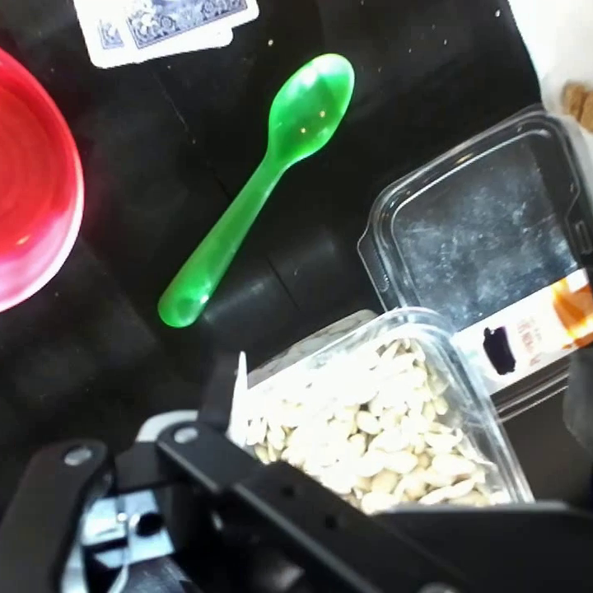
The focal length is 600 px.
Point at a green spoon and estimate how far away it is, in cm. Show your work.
Pixel: (259, 186)
Opposite edges: (184, 327), (339, 54)
Apparent span = sqrt((339 - 184)^2 + (327 - 54)^2) = 314 px
Actual span ≈ 16.1 cm
Depth = focal length * actual span / apparent span = 600 * 16.1 / 314 = 30.8 cm
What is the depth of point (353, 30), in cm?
29.3
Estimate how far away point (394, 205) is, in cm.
32.8
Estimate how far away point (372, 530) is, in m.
0.08
